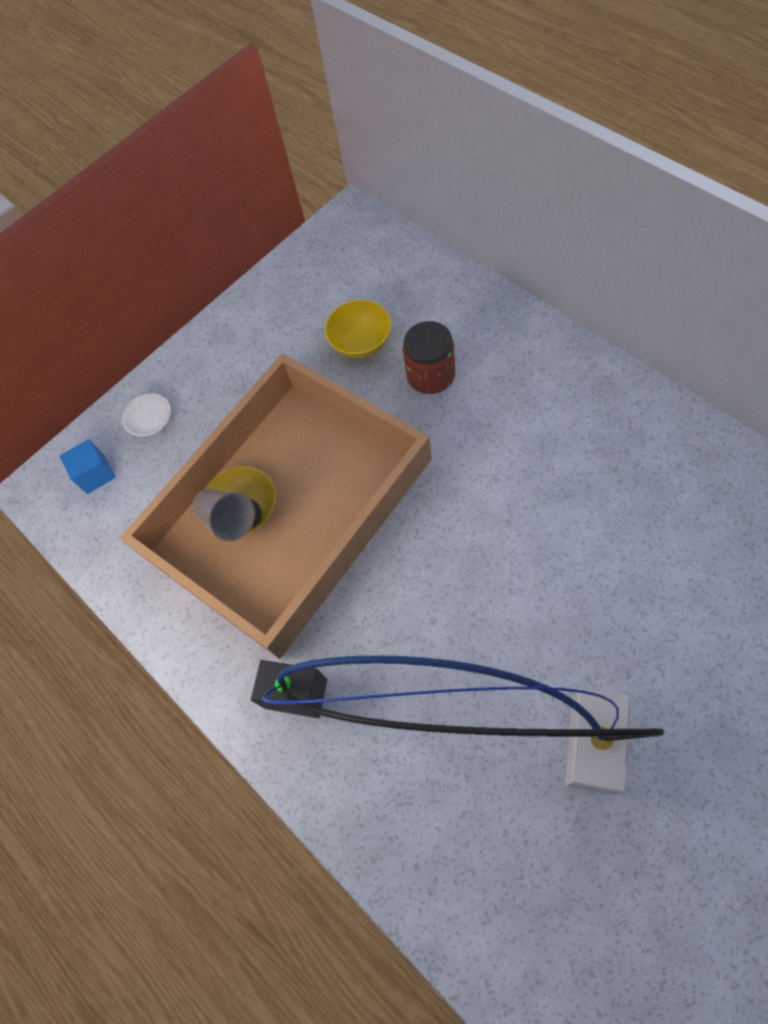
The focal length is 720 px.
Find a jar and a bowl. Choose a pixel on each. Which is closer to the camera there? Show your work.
Jar: at (429, 357), depth ≈ 114.1 cm
Bowl: at (358, 328), depth ≈ 129.8 cm
Comparison: 114.1 < 129.8
Closer: jar
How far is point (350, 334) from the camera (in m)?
1.295
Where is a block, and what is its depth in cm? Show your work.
Pixel: (87, 466)
Edge pixels: (75, 446), (99, 487)
Size in the image = √((99 - 75)² + (487 - 446)²) = 48 px
Real size ≈ 7.8 cm
Distance from the camera = focal length · real size / size in the image = 720 · 7.8 / 48 = 117.0 cm
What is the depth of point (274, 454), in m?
1.213
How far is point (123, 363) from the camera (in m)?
1.610
